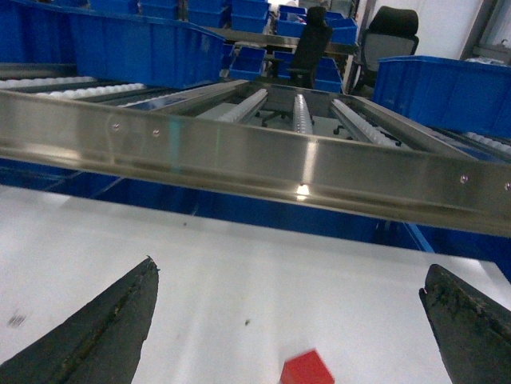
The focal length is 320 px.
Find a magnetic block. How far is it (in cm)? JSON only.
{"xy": [306, 368], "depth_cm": 29.8}
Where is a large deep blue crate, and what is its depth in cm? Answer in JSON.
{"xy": [36, 36], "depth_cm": 85.5}
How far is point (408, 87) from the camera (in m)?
0.89
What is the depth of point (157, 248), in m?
0.46
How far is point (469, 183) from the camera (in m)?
0.42
